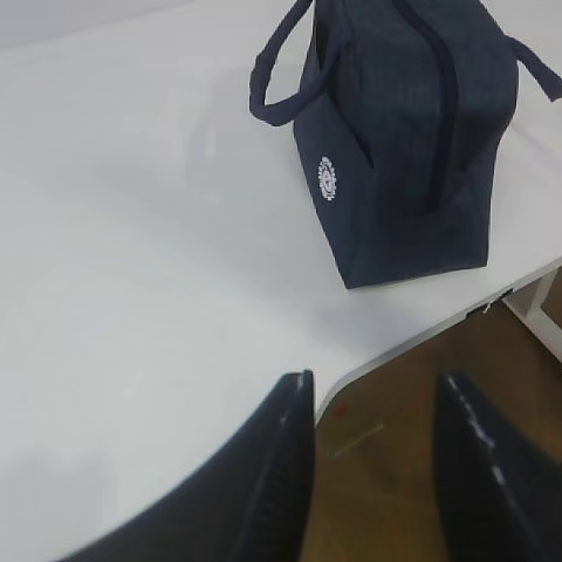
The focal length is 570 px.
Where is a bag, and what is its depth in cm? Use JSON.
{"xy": [402, 110], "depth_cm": 33.8}
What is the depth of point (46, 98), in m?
0.603
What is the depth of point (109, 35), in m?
0.684
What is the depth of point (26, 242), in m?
0.476
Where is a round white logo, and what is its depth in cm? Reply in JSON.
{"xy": [326, 172], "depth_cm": 44.4}
